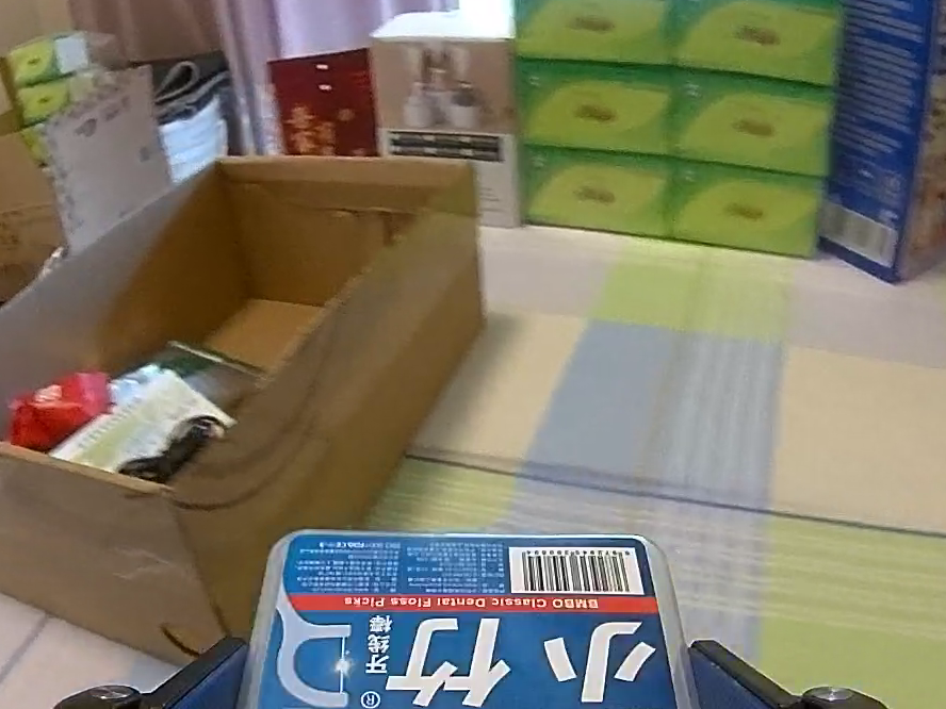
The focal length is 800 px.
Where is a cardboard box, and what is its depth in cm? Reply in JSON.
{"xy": [349, 327], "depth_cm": 37.7}
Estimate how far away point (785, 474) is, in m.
0.442
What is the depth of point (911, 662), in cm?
33.4
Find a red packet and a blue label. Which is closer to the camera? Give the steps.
Red packet: at (325, 101), depth ≈ 66.9 cm
Blue label: at (391, 635), depth ≈ 13.0 cm
Depths: 13.0 < 66.9
Answer: blue label
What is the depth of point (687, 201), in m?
0.638
